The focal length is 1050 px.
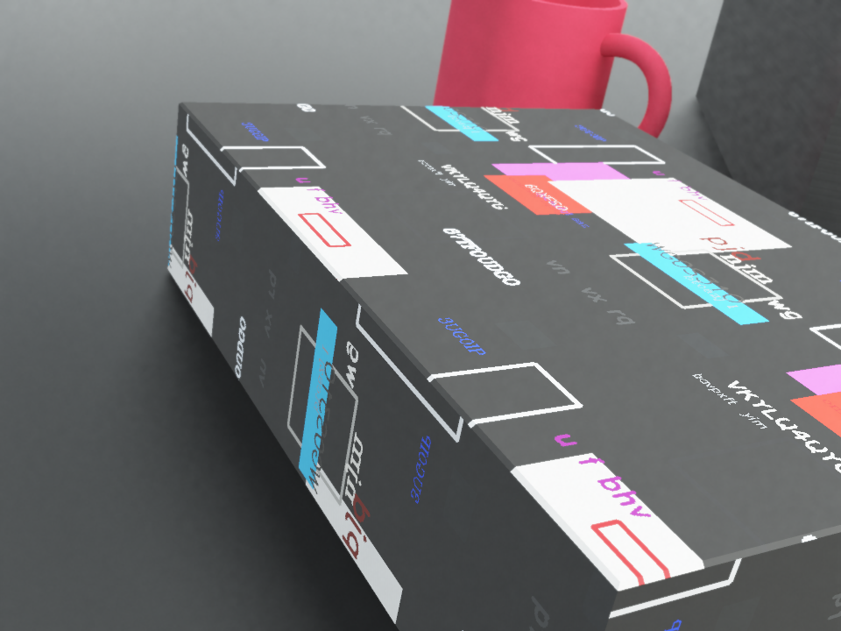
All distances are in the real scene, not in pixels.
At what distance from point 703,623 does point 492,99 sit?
1.080 feet

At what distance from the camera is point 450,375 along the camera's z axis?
0.642 feet

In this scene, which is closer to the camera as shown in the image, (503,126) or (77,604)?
(77,604)

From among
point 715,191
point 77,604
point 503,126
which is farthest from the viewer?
point 503,126

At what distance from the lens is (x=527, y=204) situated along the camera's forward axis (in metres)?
0.285

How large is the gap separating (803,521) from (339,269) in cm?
10.7

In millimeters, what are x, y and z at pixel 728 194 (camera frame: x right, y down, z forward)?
(94, -37, 323)

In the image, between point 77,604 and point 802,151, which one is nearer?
point 77,604

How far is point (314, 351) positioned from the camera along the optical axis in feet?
0.787

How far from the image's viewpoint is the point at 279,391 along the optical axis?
261mm

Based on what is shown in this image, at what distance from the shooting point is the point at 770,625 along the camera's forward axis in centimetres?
17.7

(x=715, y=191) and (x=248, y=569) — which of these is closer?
(x=248, y=569)

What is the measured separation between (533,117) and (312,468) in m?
0.170

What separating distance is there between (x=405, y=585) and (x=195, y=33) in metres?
0.482

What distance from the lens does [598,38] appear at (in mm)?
456

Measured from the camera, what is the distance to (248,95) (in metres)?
0.526

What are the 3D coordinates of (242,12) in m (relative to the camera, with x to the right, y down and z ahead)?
(-0.116, -0.198, 0.688)

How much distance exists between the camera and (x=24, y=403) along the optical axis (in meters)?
0.262

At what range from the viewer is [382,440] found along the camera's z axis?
0.698ft

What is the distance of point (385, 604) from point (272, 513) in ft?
0.124

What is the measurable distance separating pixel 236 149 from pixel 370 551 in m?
0.120

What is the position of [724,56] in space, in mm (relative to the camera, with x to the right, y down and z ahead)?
(180, -153, 624)

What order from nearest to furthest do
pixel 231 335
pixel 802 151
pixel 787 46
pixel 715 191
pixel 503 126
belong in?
pixel 231 335
pixel 715 191
pixel 503 126
pixel 802 151
pixel 787 46
